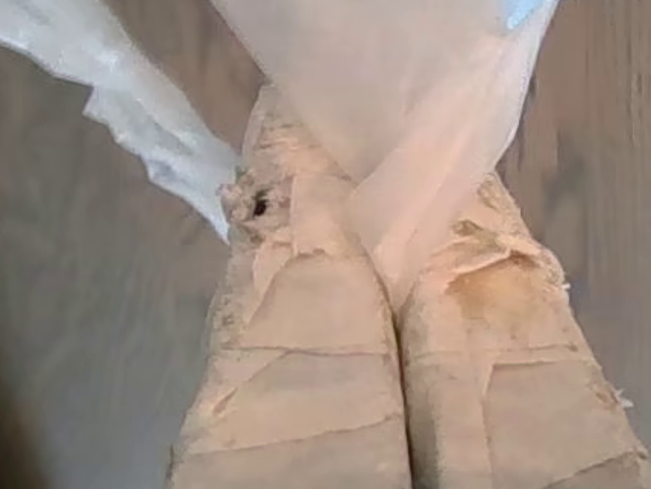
In this picture, how far from the camera is the spot at (35, 416)?
[A] 690 mm
[B] 1000 mm

[A]

How far away from the viewer does the spot at (143, 222) sit?
[A] 294 mm
[B] 593 mm

[B]

How far back is the spot at (94, 439) relative to the spot at (542, 129), as seen by the camera?
[A] 96 mm
[B] 167 mm

[B]

Calculate the distance from the spot at (94, 439) to the spot at (622, 198).
[A] 394 mm
[B] 264 mm

[A]

